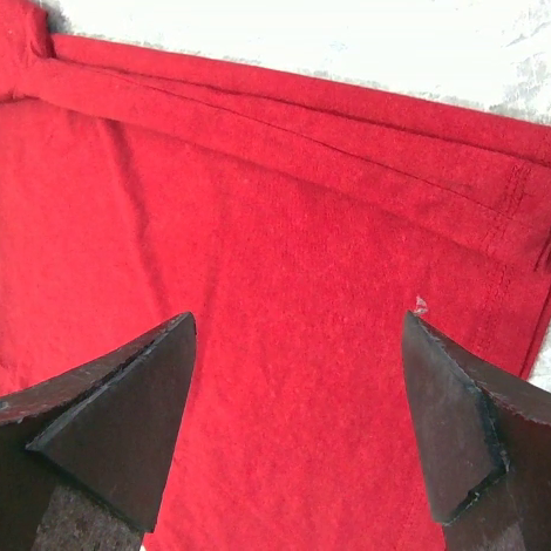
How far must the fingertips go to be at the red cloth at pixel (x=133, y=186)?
25.1 centimeters.
